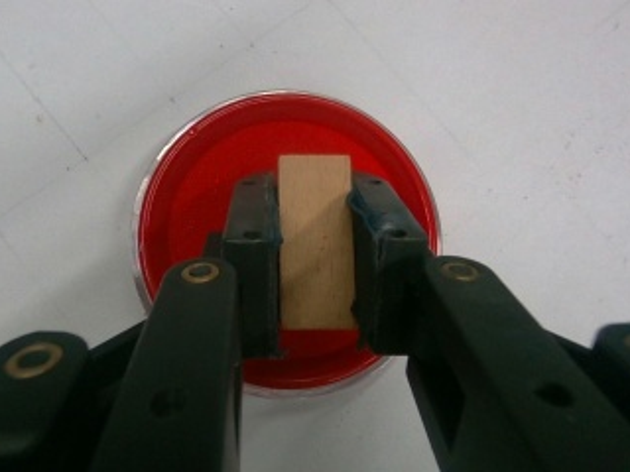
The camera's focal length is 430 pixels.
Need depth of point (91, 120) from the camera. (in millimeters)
Close to 117 mm.
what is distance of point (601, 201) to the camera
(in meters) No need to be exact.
About 0.14 m.
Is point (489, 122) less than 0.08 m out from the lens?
no
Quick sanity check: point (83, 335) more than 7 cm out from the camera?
yes
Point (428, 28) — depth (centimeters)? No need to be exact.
I'd say 14 cm.
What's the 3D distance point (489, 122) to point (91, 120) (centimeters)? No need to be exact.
It comes to 12 cm.
